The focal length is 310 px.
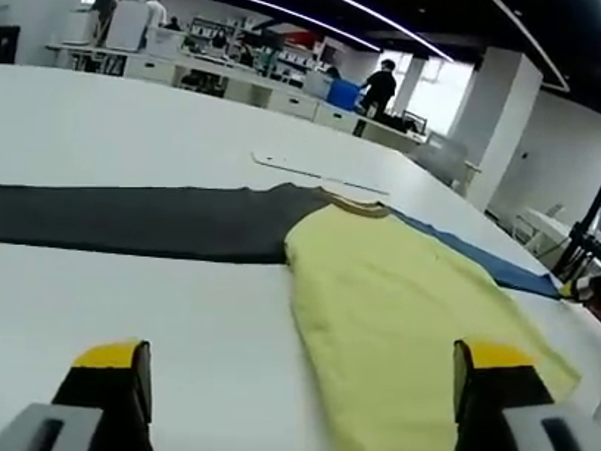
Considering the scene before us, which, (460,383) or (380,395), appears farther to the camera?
(380,395)

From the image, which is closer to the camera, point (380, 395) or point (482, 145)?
point (380, 395)

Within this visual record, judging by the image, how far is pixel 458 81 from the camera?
479.5cm

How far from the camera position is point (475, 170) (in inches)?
131.77

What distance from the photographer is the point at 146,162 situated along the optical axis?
381 mm

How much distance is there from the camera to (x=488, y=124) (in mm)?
3603

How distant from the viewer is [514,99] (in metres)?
3.333

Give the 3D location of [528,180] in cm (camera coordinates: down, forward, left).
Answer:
(-68.4, 398.7, -366.6)

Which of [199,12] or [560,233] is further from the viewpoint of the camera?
[199,12]

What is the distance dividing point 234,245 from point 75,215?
0.524 ft

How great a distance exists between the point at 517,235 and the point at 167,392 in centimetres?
327.4

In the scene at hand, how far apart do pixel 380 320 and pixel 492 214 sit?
17.189ft

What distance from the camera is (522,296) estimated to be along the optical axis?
423 millimetres

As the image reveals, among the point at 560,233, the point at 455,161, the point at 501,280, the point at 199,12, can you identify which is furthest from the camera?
the point at 199,12

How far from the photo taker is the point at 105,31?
164.1cm

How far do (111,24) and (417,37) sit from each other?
200.58 inches

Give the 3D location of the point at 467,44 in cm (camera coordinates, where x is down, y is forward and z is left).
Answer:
(-294.1, 394.1, -277.0)

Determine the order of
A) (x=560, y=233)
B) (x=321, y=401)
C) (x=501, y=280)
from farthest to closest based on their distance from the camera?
(x=560, y=233), (x=501, y=280), (x=321, y=401)

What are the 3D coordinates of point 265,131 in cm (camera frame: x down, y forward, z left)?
(-23.4, 75.4, 8.7)

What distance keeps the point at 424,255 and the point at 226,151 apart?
1.213ft

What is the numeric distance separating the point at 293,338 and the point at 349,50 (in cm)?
673.5

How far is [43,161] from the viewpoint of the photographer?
283mm

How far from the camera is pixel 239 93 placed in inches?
165.53
